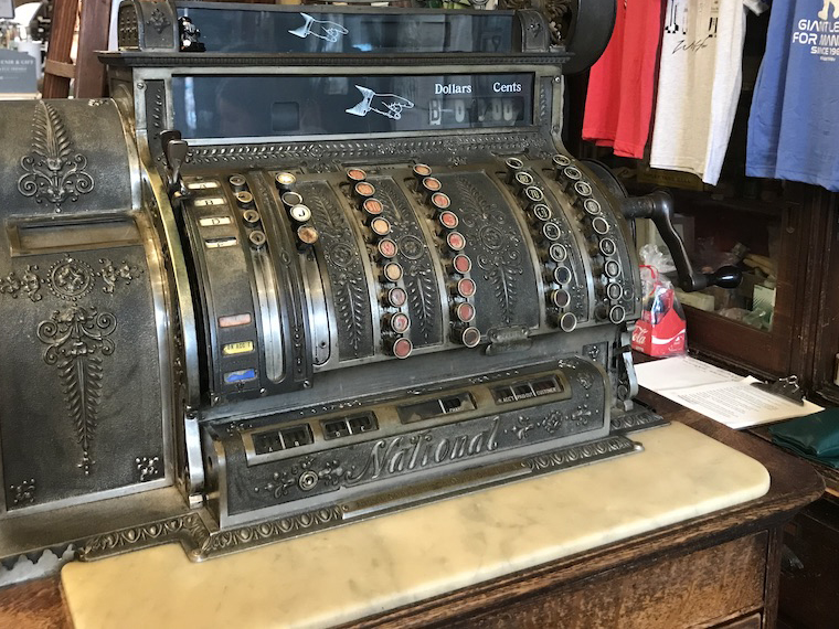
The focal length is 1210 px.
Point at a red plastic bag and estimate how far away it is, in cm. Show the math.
Position in the image: (659, 318)
Edge pixels: (651, 266), (664, 355)
Span in the image = √((664 - 651)² + (355 - 266)²) = 90 px
True span ≈ 18.8 cm
Depth = focal length × true span / span in the image = 1210 × 18.8 / 90 = 252.8 cm
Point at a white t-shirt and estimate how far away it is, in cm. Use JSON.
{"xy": [710, 13], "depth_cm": 246.3}
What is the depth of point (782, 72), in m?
2.338
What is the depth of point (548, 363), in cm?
176.1
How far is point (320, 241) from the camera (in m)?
1.647
